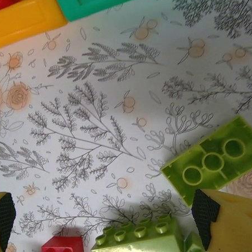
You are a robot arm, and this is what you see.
am I lined up on the three-stud lime brick located at (219, 160) to within 3.9 centimeters
Format: JSON Answer: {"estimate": false}
Does reaching the longer lime brick located at (138, 238) mean moving the hand left or right? Format: JSON Answer: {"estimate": "right"}
wrist cam: the longer lime brick located at (138, 238) above or below the jaws' center line, how far
I need it in centimetres. Format: JSON Positive means down. Answer: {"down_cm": 6.9}
Report the distance the three-stud lime brick located at (219, 160) lies ahead of the fingertips along the gripper's heading. I need it in centimetres. Format: JSON Answer: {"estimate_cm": 4.9}
